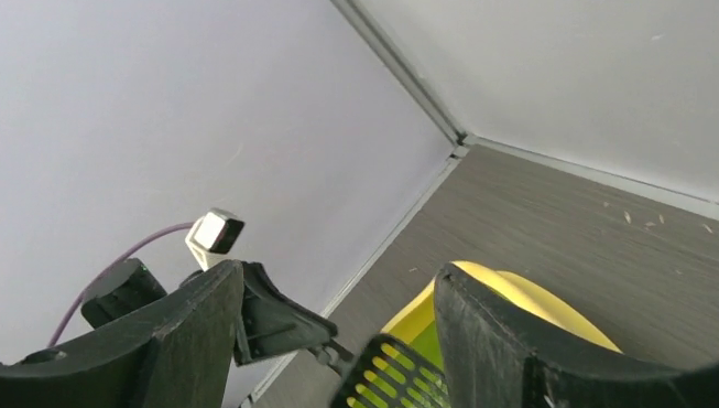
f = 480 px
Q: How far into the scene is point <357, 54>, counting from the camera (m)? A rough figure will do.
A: 0.83
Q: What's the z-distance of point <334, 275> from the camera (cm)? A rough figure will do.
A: 95
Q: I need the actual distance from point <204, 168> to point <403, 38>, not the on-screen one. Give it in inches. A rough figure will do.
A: 15
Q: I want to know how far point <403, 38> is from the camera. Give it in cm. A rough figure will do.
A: 77
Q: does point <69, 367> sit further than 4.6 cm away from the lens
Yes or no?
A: Yes
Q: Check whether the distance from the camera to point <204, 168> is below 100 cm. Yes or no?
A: Yes
